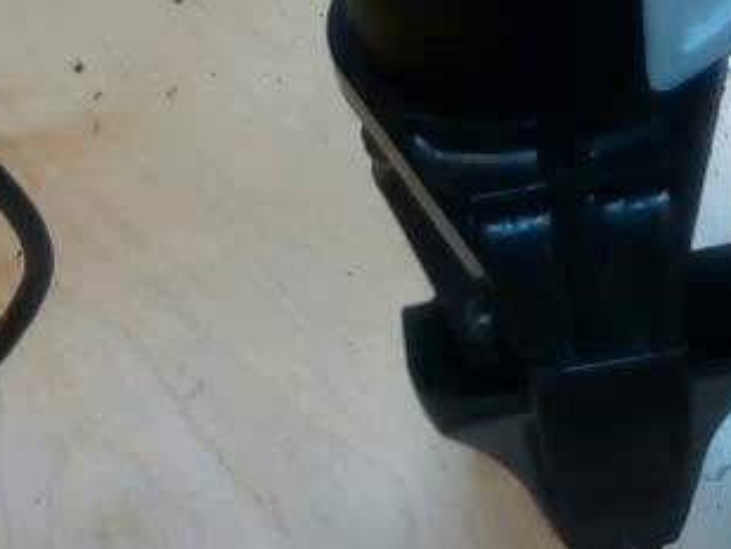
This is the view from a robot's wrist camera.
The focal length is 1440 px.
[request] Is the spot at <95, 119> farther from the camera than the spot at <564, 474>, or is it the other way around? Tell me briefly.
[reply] The farther one is the spot at <95, 119>.
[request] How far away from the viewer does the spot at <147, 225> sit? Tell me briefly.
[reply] I'd estimate 40.1cm.
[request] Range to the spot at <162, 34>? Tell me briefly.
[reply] The spot at <162, 34> sits about 47.0cm away.
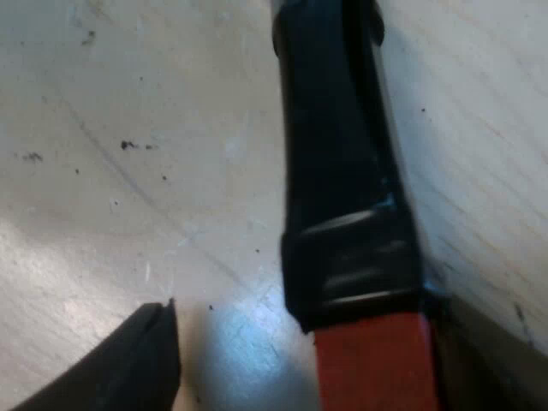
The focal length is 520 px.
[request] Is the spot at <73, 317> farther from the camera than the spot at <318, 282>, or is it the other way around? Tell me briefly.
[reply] The farther one is the spot at <73, 317>.
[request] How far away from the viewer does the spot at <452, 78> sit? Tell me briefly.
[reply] I'd estimate 14.9cm.
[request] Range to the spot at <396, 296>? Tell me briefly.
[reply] The spot at <396, 296> sits about 8.8cm away.
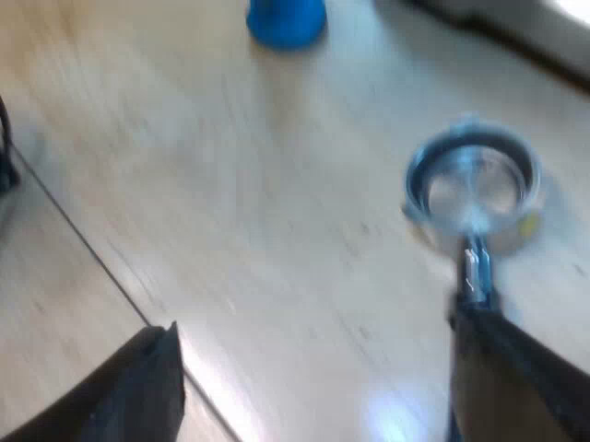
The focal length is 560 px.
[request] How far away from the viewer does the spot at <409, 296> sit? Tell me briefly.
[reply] I'd estimate 28.4cm.
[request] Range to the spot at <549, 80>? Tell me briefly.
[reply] The spot at <549, 80> sits about 31.1cm away.
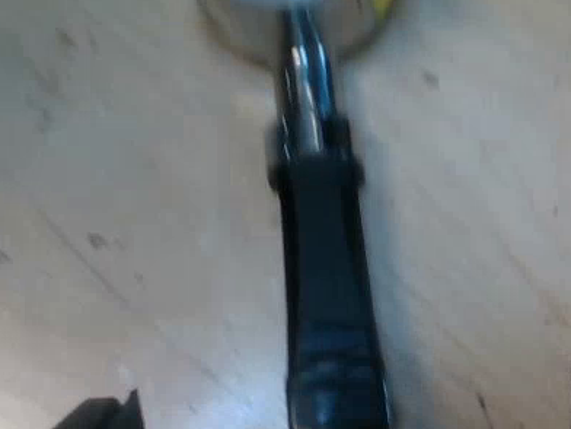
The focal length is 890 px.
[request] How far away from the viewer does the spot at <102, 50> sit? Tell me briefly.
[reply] I'd estimate 26.2cm.
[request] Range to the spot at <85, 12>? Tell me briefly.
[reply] The spot at <85, 12> sits about 26.4cm away.
